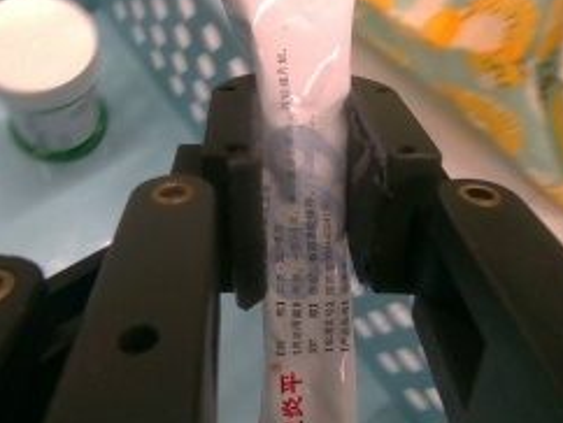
The width across the white-lidded jar works out to 1.4 inches.
The straight-line distance between the white tube at pixel (x=303, y=17) and the white-lidded jar at pixel (x=33, y=63) is 4.3 inches.
The true length of the white-lidded jar, not its pixel size, is 2.5 inches.
